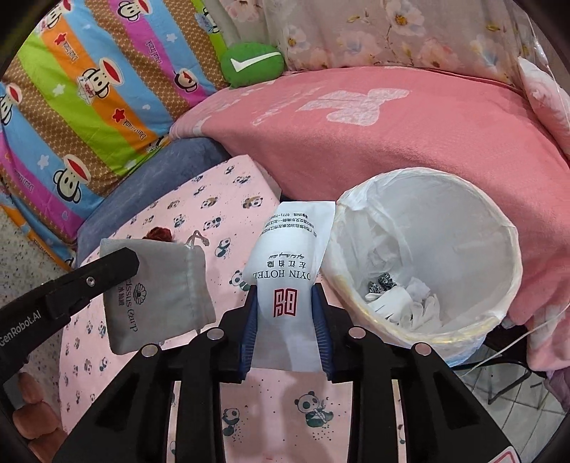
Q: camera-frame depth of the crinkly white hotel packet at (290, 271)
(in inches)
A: Estimated at 4.3 inches.
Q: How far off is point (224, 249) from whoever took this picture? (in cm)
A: The camera is 30.0 centimeters from point (224, 249).
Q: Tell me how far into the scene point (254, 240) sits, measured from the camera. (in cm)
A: About 29.4 centimeters.
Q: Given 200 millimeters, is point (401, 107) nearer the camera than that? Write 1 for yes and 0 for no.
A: 0
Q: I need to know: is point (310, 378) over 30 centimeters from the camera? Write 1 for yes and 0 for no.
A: 0
